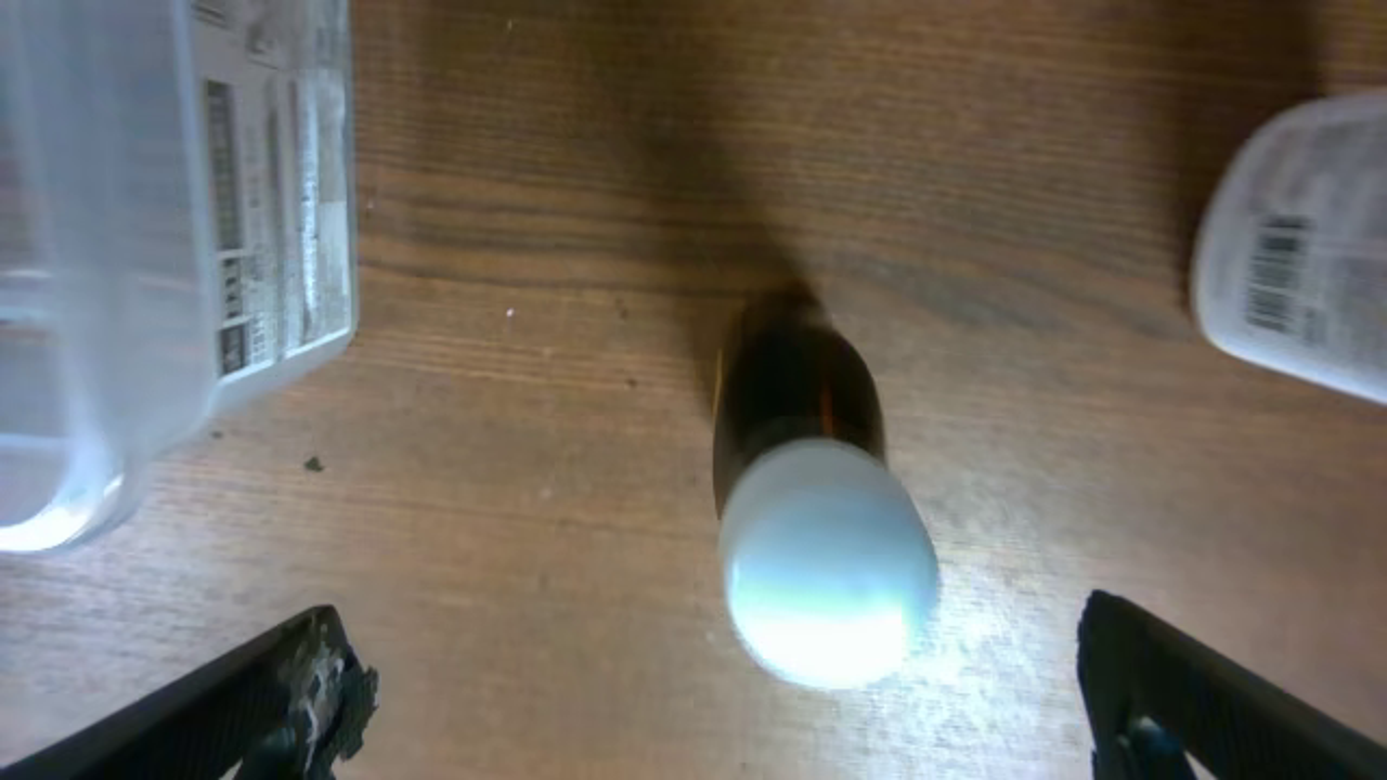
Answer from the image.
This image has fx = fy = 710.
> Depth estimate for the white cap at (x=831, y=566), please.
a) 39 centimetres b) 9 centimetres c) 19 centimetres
b
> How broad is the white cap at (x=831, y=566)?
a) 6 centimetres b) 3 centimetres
b
